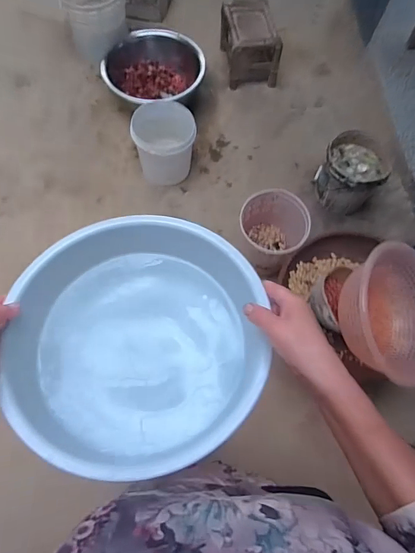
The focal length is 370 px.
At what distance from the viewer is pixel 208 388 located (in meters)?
0.473

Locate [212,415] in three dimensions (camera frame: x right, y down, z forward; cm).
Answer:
(0.7, 17.3, 45.3)

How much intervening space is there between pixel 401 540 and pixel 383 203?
59.49 inches

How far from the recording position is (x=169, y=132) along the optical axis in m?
1.491

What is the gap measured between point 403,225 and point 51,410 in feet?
5.307

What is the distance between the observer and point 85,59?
1.924 meters

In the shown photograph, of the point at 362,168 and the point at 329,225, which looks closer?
the point at 362,168

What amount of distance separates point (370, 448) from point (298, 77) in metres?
2.193

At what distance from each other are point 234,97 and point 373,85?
2.160ft

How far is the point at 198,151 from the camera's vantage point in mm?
1761

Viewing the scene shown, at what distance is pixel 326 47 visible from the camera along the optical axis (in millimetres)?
2077

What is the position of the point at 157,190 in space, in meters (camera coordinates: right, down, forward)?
(-0.222, -0.379, 1.668)

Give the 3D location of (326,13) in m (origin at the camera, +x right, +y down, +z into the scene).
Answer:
(0.655, -1.447, 2.108)

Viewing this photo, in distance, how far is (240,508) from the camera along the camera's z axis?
0.285 m

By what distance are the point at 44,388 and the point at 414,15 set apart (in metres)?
2.238

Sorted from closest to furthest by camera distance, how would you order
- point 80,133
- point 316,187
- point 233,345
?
point 233,345, point 316,187, point 80,133

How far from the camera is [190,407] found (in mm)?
463

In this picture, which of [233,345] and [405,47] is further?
[405,47]

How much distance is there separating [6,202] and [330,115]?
62.28 inches

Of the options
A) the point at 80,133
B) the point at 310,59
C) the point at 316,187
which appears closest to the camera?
the point at 316,187

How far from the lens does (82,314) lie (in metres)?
0.516

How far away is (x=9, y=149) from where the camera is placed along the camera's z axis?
179.6 centimetres

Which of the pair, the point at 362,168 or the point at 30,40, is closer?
the point at 362,168
